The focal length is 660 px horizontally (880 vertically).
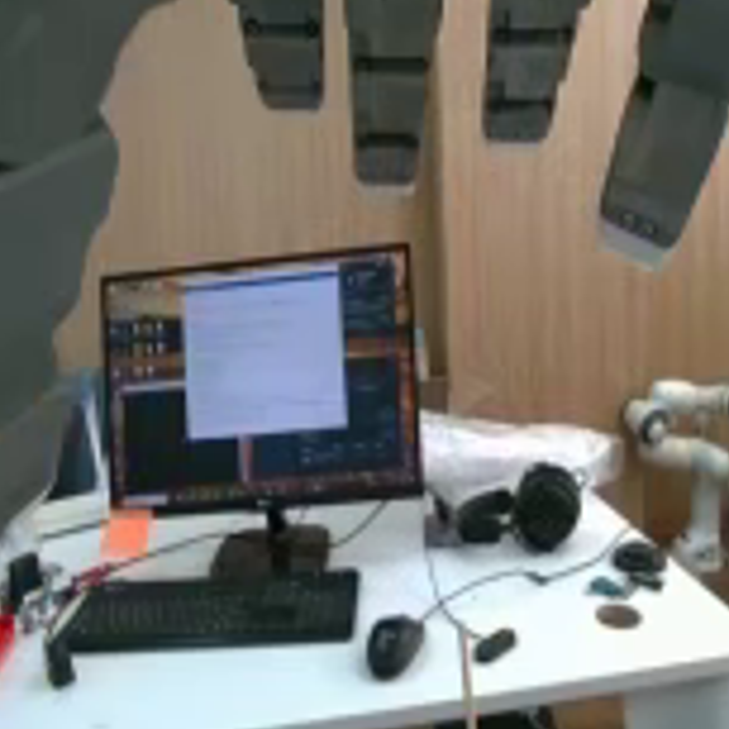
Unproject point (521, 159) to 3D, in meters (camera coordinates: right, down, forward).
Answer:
(0.620, -0.611, 2.590)

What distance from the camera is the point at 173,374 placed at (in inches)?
43.28

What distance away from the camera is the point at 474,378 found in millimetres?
2633

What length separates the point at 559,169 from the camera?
261.8 centimetres

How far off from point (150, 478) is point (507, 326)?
1.82 meters

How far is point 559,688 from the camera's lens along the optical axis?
2.516ft

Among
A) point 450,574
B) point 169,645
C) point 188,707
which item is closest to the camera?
point 188,707

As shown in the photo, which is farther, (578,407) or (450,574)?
(578,407)

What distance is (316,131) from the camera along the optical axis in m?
2.73

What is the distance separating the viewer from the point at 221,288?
109.5 centimetres

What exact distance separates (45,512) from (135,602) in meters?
0.53

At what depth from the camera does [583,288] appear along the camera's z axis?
2676 mm

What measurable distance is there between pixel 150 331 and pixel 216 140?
1739 millimetres

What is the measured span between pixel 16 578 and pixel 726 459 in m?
2.45

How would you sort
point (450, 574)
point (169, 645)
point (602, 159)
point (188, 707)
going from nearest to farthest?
point (188, 707) → point (169, 645) → point (450, 574) → point (602, 159)

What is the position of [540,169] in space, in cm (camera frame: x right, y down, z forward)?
(69.9, -58.5, 260.5)

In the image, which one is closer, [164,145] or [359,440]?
[359,440]

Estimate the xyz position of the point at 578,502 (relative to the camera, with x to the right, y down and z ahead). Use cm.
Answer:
(34.4, 16.8, 105.4)

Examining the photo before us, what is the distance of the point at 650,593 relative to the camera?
3.025ft

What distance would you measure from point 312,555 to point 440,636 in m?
0.29

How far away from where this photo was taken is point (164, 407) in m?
1.10

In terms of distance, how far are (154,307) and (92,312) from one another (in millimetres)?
1785

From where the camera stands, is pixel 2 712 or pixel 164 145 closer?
pixel 2 712
